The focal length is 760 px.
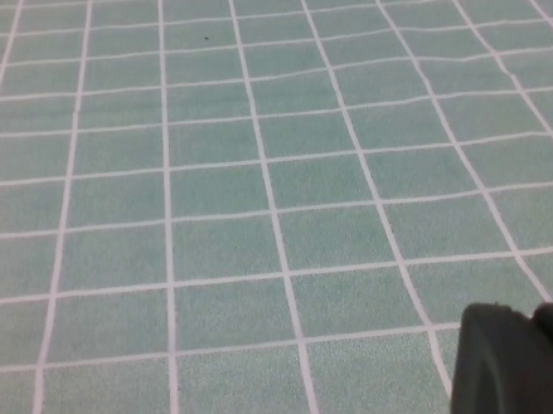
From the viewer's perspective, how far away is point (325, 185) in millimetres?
355

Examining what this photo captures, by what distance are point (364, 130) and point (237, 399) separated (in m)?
0.174

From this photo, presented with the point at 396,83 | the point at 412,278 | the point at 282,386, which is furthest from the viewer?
the point at 396,83

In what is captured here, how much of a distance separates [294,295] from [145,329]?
6.0 centimetres

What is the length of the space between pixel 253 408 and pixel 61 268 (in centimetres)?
10.8

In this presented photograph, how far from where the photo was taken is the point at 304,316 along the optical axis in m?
0.293

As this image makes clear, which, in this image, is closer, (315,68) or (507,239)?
(507,239)

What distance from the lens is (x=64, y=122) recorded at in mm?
401

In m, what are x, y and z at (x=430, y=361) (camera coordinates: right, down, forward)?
(0.054, 0.055, 0.276)

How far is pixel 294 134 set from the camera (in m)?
0.388

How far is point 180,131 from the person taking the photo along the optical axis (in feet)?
1.289

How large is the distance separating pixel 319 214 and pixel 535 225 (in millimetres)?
90

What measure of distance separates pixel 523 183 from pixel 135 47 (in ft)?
0.801

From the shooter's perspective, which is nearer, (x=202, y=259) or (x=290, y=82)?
(x=202, y=259)

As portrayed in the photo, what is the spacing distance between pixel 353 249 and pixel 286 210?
3.8 centimetres

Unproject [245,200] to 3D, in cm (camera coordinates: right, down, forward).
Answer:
(-1.4, -0.3, 34.8)

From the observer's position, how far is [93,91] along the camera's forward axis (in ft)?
1.397

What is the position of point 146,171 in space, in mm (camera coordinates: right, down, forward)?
(-63, -17, 367)

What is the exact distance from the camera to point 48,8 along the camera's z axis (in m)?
0.509

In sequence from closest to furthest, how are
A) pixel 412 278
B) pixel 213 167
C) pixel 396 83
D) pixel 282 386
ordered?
pixel 282 386 → pixel 412 278 → pixel 213 167 → pixel 396 83

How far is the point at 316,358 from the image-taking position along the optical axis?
27.8cm

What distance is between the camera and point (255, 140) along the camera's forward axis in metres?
0.385

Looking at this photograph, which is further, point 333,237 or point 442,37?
point 442,37
